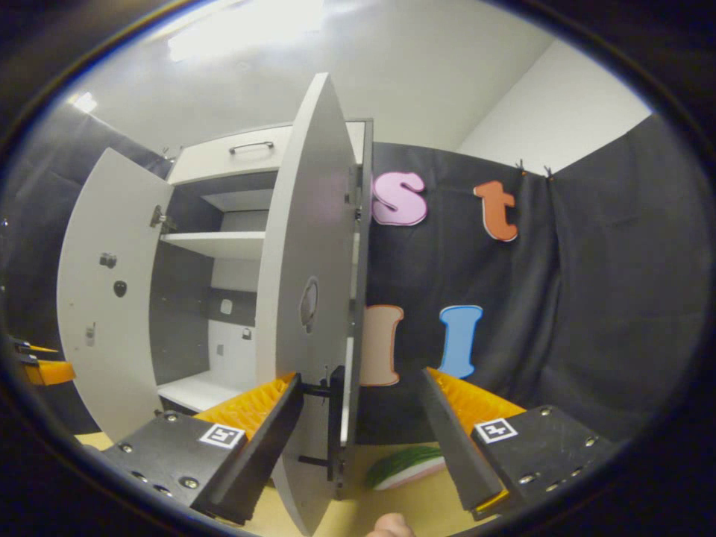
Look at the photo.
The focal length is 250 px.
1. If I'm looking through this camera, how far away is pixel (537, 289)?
70.4 cm
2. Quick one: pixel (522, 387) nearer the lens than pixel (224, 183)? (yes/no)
no
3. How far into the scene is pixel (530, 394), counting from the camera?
68.0 cm
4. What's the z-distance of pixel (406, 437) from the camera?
75.1 cm
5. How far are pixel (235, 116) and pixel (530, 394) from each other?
267.0 cm
